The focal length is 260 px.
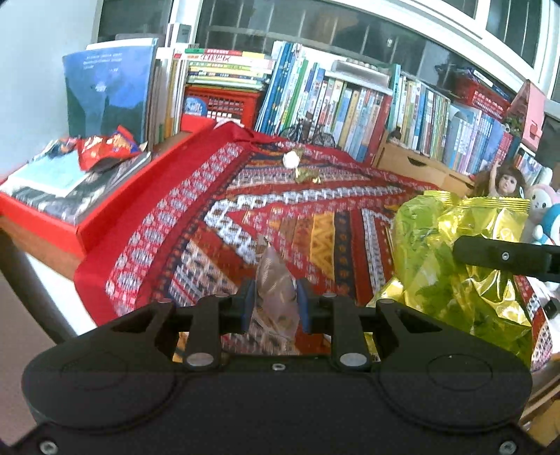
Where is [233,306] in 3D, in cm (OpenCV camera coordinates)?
(-1.7, 3.4, 10.0)

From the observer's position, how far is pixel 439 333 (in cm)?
6.5

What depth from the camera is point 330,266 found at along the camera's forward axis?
358mm

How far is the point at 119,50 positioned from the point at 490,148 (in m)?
1.069

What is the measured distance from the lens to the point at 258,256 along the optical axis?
0.348m

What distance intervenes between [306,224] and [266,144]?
327mm

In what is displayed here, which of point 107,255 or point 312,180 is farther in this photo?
point 312,180

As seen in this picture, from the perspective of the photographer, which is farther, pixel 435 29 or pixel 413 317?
pixel 435 29

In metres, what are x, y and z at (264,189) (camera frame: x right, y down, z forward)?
(-0.025, -0.060, 0.488)

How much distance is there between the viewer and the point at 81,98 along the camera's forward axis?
37.1 cm

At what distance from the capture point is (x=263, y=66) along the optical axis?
0.602 metres

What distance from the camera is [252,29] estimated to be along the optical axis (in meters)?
0.789

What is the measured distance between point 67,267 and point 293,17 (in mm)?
999

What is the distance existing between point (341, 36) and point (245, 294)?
990 millimetres

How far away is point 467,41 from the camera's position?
0.578 meters

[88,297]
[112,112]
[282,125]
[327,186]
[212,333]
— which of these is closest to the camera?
[212,333]

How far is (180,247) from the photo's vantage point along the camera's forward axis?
12.64 inches

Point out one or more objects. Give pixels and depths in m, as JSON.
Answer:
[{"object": "woven patterned cloth", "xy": [217, 209], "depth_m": 0.409}, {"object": "red packet", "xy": [104, 147], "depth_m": 0.358}]
